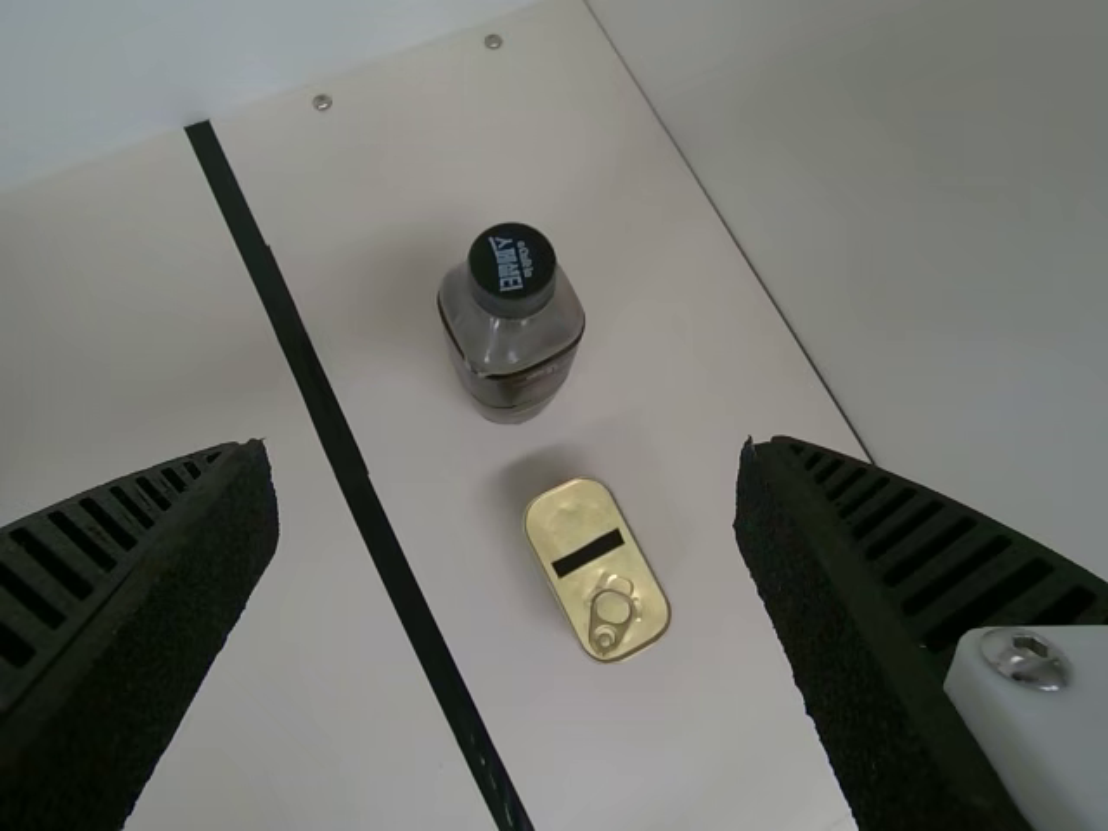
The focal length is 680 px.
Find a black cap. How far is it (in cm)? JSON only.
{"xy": [513, 260], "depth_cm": 29.7}
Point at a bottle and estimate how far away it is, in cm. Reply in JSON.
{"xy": [509, 307], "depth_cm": 29.7}
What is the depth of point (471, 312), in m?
0.320
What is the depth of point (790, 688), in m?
0.415
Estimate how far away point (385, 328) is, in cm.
45.9
